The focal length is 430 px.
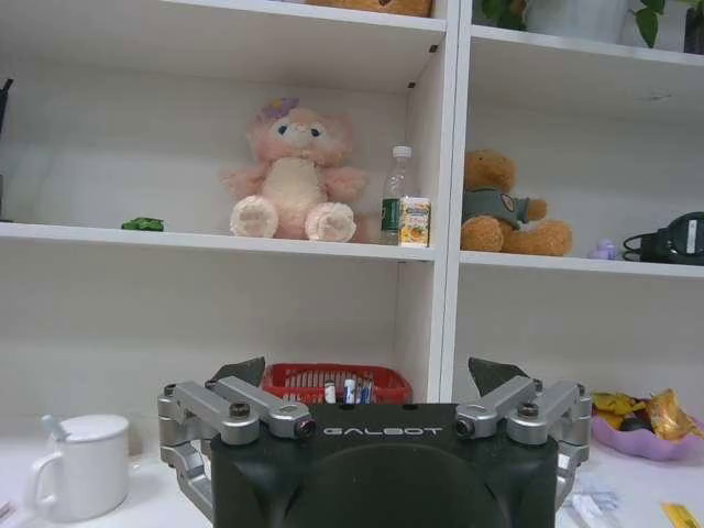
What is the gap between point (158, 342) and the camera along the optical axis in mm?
830

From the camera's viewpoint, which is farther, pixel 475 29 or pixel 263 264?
pixel 263 264

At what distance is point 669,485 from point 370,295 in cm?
57.3

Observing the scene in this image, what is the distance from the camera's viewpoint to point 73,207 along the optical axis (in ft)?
2.669

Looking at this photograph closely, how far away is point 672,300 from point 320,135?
846 mm

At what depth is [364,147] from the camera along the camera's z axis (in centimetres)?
86.8

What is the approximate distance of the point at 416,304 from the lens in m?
0.732

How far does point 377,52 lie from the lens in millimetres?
711

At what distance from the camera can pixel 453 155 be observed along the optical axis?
0.649 m

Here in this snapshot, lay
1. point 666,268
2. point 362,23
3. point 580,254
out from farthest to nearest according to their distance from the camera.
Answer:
point 580,254 > point 666,268 > point 362,23

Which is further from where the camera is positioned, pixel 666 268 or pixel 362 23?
pixel 666 268

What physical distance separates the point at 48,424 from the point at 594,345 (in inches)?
38.52

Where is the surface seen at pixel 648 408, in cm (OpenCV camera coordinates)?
(56.5, 26.6, 80.3)

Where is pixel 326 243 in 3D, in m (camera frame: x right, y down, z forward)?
(-0.030, -0.034, 0.623)

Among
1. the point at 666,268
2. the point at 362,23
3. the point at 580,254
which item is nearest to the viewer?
the point at 362,23

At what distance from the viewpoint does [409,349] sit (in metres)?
0.756

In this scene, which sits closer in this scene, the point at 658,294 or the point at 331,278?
the point at 331,278

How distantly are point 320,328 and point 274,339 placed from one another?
0.306 ft

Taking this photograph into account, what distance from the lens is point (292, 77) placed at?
819mm

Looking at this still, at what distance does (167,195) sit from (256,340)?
0.330 m

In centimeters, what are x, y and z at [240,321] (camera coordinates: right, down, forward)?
(-20.9, 10.7, 84.5)

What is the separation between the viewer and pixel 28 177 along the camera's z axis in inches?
31.70

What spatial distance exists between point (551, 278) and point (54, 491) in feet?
2.971
